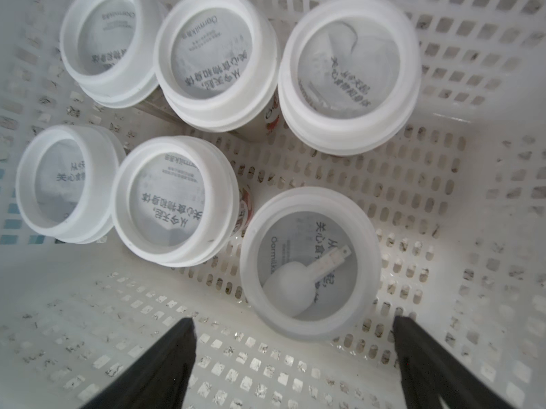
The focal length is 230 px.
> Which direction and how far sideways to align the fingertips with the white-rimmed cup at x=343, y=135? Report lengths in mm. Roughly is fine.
right by 24 mm
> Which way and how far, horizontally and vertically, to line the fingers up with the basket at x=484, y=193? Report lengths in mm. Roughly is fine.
right by 134 mm, then up by 22 mm
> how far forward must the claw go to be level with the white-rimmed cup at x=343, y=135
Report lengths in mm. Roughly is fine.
45 mm
